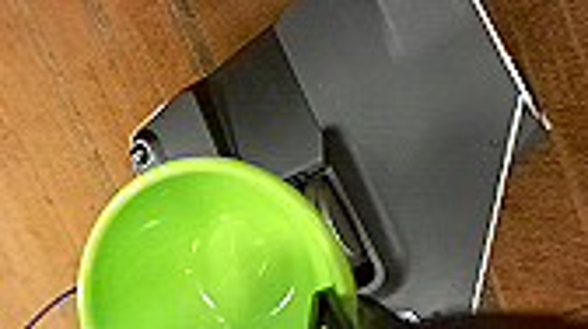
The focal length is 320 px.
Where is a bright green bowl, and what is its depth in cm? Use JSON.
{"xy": [211, 253], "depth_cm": 16.3}
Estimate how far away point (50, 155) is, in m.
1.241
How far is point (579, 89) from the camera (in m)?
0.535
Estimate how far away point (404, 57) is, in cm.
38.3
